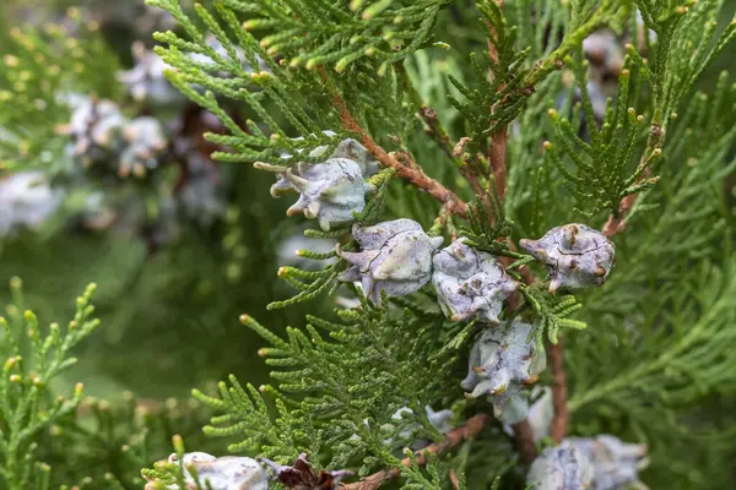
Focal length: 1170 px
Tip to tip, the immature cone @ 320,151 measures about 2 cm.
To fit around the sprig of evergreen @ 337,390, the fingers should spread 3 cm.
The estimated distance from the sprig of evergreen @ 337,390 to the conifer branch @ 394,162 is 4 cm.
In this image, the depth of the conifer branch @ 394,162 is roughly 22 cm.
